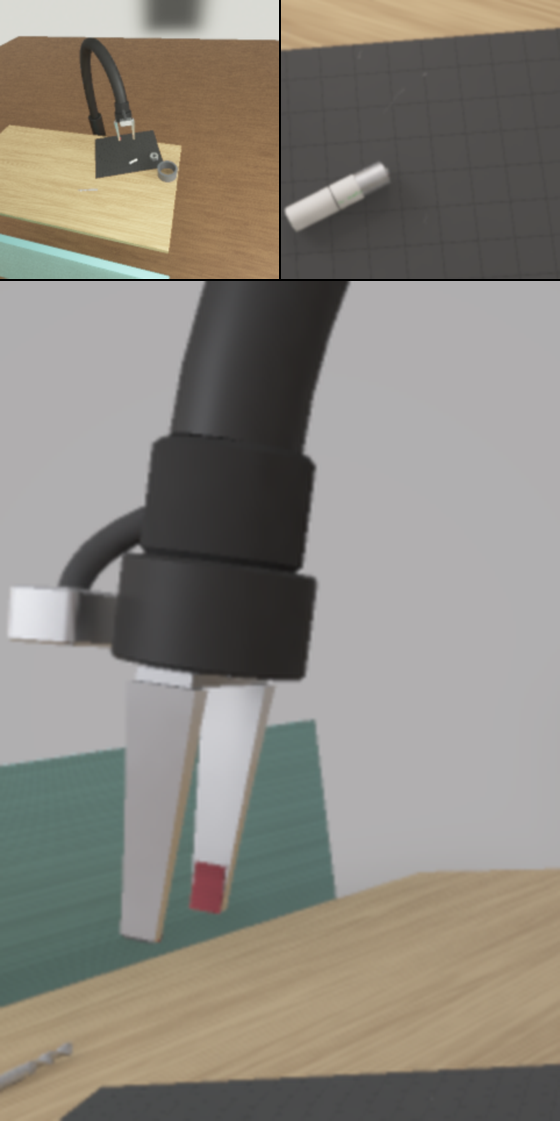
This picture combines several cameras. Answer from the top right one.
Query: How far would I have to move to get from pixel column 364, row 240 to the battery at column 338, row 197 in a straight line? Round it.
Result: about 2 centimeters
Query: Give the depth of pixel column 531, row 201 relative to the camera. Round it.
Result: about 24 centimeters
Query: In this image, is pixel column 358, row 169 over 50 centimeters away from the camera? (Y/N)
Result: N
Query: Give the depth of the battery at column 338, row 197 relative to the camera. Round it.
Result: about 22 centimeters
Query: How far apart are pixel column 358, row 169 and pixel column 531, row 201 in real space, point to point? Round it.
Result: about 7 centimeters
